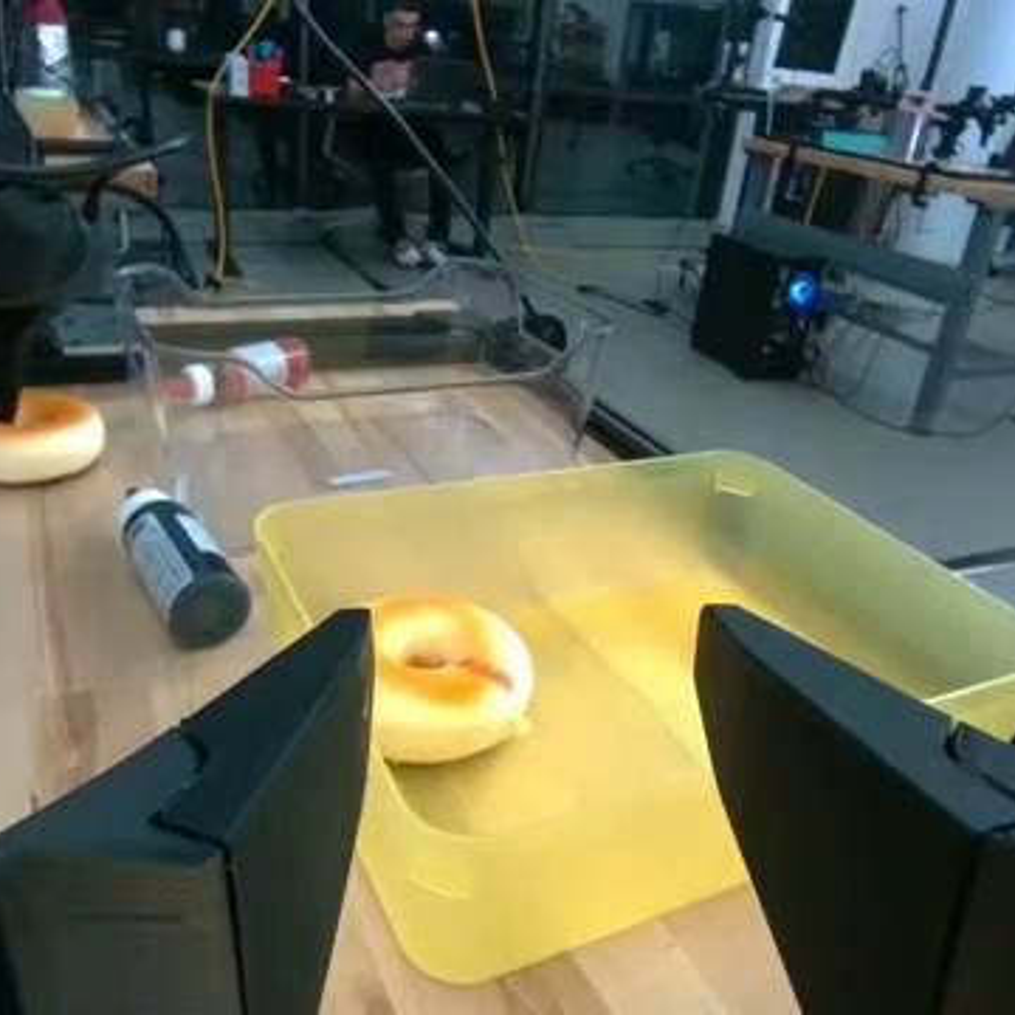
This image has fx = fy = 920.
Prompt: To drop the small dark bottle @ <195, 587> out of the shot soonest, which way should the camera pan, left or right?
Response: right

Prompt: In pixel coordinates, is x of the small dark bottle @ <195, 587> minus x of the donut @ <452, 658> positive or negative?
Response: negative

